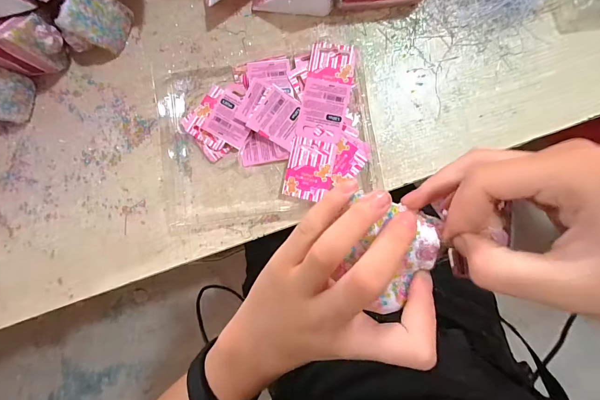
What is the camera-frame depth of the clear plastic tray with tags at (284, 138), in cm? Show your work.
Edge pixels: (163, 157), (369, 119)
Real size parallel to the image plane ~ 21.7 cm
Size in the image = sqrt((369 - 163)**2 + (157 - 119)**2) = 209 px
Focal length ~ 320 px
Depth = focal length * real size / size in the image = 320 * 21.7 / 209 = 33.2 cm
